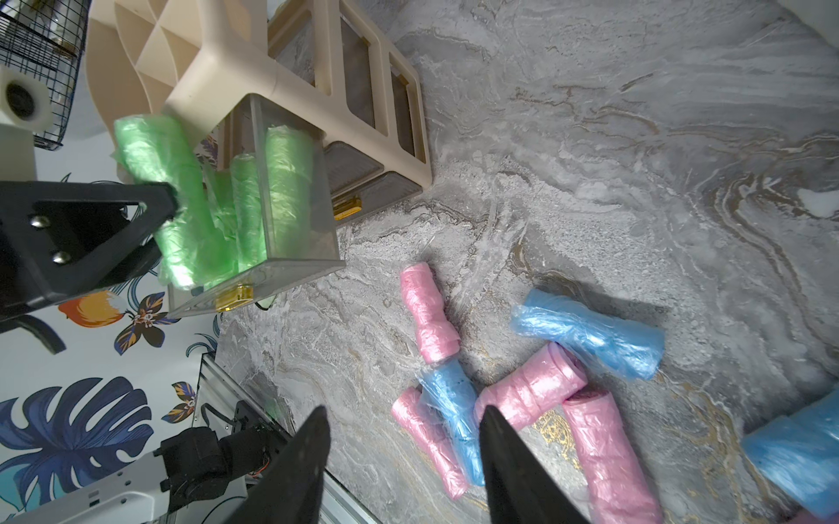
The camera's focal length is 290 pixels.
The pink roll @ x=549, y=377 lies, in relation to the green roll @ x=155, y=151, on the right side of it in the image.
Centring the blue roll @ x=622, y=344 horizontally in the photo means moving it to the left.
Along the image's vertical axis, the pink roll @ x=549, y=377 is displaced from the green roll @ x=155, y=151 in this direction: down.
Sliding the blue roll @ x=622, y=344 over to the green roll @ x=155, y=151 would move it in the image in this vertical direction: up.
